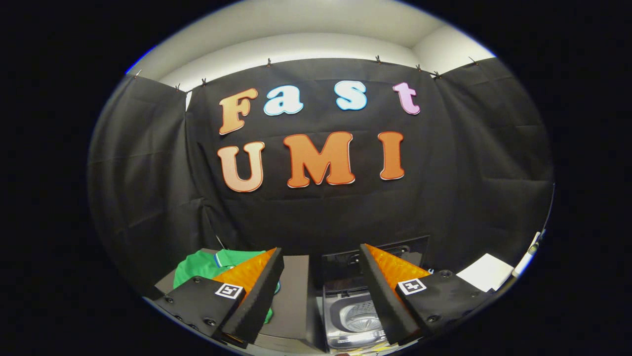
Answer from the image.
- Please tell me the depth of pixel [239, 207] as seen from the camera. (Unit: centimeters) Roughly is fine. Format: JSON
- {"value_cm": 100}
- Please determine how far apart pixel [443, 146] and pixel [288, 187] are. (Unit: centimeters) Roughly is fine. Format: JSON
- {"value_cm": 111}
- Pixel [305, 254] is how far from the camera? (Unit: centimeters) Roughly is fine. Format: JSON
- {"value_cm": 103}
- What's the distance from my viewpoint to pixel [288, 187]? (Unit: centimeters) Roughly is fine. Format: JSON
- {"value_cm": 94}
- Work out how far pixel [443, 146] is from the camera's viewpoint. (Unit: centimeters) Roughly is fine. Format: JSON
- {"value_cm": 85}
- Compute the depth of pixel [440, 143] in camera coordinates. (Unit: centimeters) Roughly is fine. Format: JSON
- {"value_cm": 85}
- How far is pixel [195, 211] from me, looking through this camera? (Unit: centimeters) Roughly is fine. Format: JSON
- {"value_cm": 87}
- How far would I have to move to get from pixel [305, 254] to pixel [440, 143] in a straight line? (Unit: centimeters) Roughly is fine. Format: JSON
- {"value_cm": 130}
